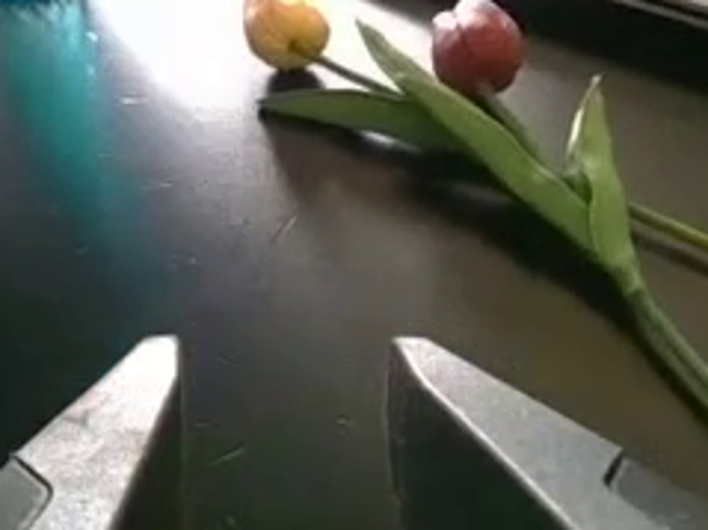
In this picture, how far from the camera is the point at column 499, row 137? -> Looks like 32.5 cm.
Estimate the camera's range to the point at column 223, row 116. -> Its depth is about 37.8 cm.
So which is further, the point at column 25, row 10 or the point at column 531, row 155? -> It's the point at column 25, row 10.
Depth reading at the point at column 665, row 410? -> I'd estimate 26.4 cm.
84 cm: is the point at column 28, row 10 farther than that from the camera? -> no
